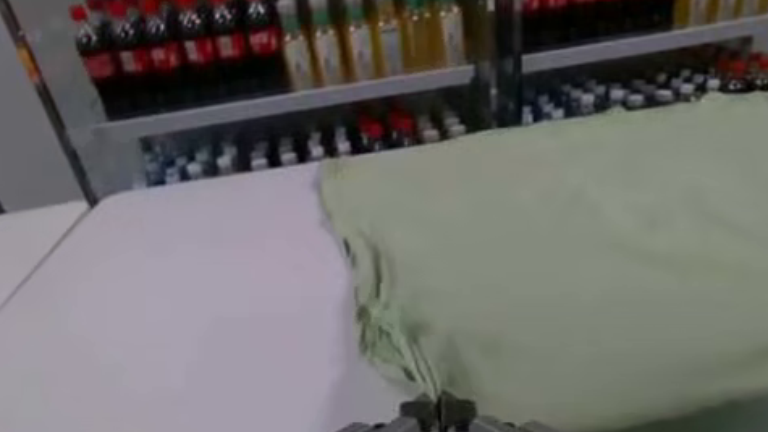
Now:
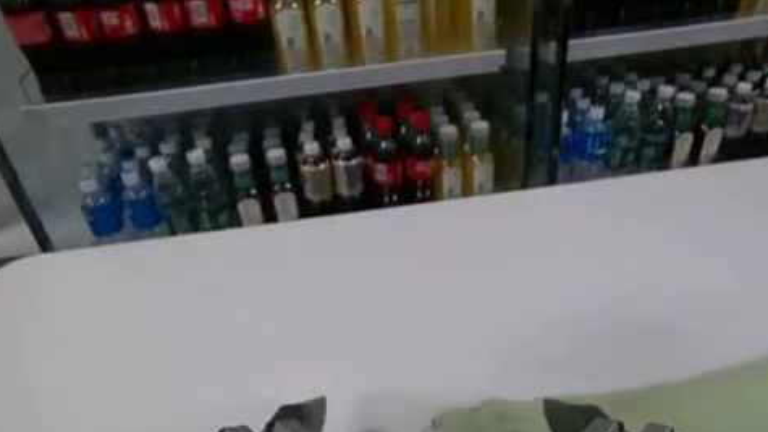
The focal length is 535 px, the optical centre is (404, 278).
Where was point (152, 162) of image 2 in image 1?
[190, 167]
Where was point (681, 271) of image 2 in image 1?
[514, 177]
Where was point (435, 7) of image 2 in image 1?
[414, 33]
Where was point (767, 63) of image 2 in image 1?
[713, 67]
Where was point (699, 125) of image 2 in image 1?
hidden
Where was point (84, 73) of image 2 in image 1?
[138, 97]
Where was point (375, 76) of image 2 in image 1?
[368, 91]
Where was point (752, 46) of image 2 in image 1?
[699, 54]
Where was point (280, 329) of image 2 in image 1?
[270, 215]
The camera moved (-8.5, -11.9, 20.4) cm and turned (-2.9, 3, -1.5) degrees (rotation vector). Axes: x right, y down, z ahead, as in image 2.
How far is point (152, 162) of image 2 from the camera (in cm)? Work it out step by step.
Match in image 1: (190, 167)
Lens distortion: small
Corrected for the turn = (190, 167) rotated by (2.9, -3, 1.5) degrees = (157, 129)
Shift in y = 129 - 162 = -33 px
Pixels from centre = 129 - 278 = -149 px
Depth = (focal length · move down - pixels from centre · move ahead) / shift = (535 · (-11.9) - (-149) · 20.4) / (-33) = (-6366.5 - (-3039.6)) / (-33) = -3326.9 / (-33) = 100.8 cm
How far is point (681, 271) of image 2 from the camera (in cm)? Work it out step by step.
Match in image 1: (514, 177)
Lens distortion: small
Corrected for the turn = (514, 177) rotated by (2.9, -3, 1.5) degrees = (489, 152)
Shift in x = 489 - 681 = -192 px
Pixels from centre = 489 - 404 = 85 px
Depth = (focal length · move right - pixels from centre · move ahead) / shift = (535 · (-8.5) - 85 · 20.4) / (-192) = (-4547.5 - 1734) / (-192) = -6281.5 / (-192) = 32.7 cm
